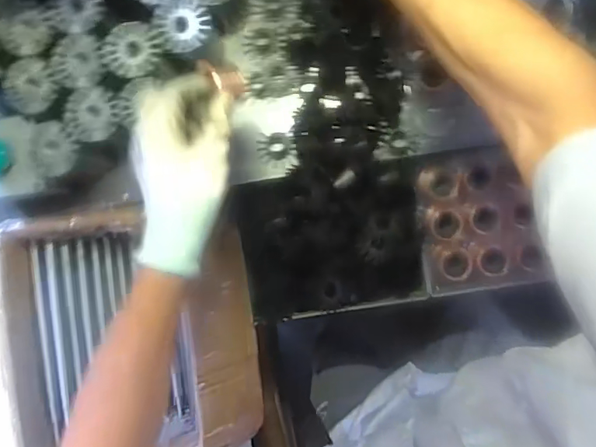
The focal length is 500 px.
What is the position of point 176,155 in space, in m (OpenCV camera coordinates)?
(-0.093, -0.052, 0.391)

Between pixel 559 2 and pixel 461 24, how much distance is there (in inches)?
9.98

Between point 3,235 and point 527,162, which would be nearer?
point 527,162

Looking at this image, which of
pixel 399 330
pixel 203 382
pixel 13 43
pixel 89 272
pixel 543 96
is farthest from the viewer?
pixel 399 330

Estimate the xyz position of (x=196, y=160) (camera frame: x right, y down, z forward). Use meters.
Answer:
(-0.079, -0.049, 0.397)

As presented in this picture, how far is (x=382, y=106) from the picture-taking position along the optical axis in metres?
0.549

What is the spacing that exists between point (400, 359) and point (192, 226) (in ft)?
2.858

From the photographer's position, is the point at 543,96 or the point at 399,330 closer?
the point at 543,96

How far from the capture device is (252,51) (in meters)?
0.567

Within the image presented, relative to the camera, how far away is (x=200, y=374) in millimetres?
570

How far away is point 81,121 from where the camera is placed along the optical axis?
1.652ft

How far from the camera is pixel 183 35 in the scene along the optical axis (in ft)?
1.598

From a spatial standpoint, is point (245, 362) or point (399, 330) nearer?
point (245, 362)

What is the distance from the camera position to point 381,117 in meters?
0.540

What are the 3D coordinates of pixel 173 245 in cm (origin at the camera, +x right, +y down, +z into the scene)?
(-9.6, 1.7, 39.5)

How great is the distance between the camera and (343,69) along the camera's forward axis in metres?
0.532

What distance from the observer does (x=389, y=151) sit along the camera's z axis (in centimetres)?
55.7

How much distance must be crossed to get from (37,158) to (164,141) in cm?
19.8

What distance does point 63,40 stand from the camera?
50.0 centimetres

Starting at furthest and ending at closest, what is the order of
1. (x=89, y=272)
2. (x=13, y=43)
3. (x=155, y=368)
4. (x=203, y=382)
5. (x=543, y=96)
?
(x=89, y=272)
(x=203, y=382)
(x=13, y=43)
(x=155, y=368)
(x=543, y=96)

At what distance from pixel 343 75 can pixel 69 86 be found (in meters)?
0.277

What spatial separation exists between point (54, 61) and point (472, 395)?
486 mm

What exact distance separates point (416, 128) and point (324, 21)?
0.151m
